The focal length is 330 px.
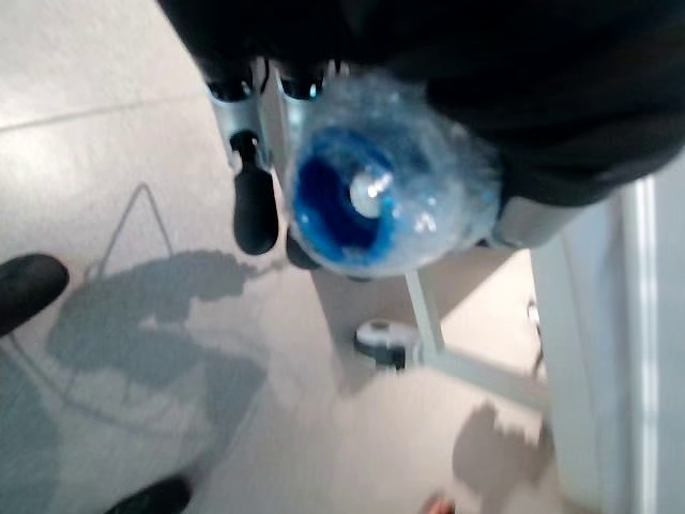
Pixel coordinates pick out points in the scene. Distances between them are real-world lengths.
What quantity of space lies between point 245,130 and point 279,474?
67.3cm

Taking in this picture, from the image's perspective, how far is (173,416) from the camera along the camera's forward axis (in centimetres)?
52.9

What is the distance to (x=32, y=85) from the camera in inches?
16.86

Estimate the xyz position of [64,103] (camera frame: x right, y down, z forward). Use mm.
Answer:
(-380, -230, 447)

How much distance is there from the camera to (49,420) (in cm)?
44.6

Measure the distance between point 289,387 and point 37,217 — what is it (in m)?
0.455

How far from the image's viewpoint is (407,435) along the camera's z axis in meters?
0.812

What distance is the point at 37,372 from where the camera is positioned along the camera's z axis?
0.440 meters

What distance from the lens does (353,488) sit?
72.7cm

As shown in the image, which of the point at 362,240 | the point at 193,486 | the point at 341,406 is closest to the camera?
the point at 362,240

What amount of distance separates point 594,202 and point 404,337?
540mm

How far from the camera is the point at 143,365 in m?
0.506

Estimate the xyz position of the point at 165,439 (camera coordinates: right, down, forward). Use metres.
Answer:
(-0.285, 0.256, 0.522)

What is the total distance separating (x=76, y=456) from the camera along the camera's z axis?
0.462 metres

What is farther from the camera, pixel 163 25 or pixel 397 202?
pixel 163 25

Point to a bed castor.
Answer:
[384,341]

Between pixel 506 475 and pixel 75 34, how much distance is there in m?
1.422

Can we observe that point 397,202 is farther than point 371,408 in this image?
No
